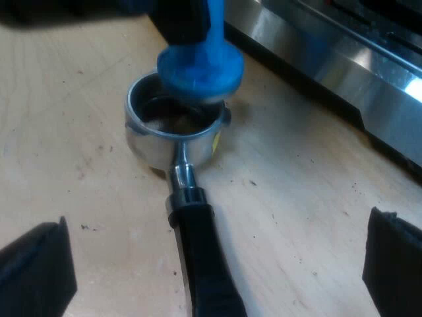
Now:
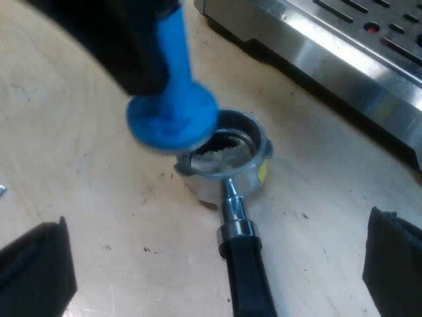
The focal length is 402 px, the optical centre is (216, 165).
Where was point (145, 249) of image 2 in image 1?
[83, 226]
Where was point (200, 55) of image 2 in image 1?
[140, 24]
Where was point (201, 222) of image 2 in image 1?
[144, 195]
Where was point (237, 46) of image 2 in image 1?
hidden
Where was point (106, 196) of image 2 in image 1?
[38, 173]
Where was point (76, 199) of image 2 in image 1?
[4, 177]
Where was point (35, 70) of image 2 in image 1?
out of view
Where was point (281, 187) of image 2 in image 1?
[228, 155]
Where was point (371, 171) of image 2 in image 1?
[318, 135]
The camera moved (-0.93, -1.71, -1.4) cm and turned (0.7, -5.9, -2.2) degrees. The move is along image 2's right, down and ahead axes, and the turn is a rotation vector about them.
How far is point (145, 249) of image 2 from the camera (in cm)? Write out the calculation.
Same point in image 1: (83, 226)
Lens distortion: small
With the camera's turn undone = (83, 226) rotated by (-0.7, 5.9, 2.2) degrees = (125, 225)
Parallax in y = 225 − 249 = -24 px
Pixels from centre = 225 − 165 = 60 px
Depth = (focal length × move down − pixels from centre × move ahead) ÷ parallax = (402 × (-1.71) − 60 × (-1.4)) ÷ (-24) = (-687.42 − (-84)) ÷ (-24) = -603.42 ÷ (-24) = 25.1 cm
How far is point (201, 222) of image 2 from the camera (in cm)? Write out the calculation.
Same point in image 1: (144, 195)
Lens distortion: small
With the camera's turn undone = (144, 195) rotated by (-0.7, 5.9, 2.2) degrees = (185, 198)
Parallax in y = 198 − 222 = -24 px
Pixels from centre = 198 − 165 = 33 px
Depth = (focal length × move down − pixels from centre × move ahead) ÷ parallax = (402 × (-1.71) − 33 × (-1.4)) ÷ (-24) = (-687.42 − (-46.2)) ÷ (-24) = -641.22 ÷ (-24) = 26.7 cm
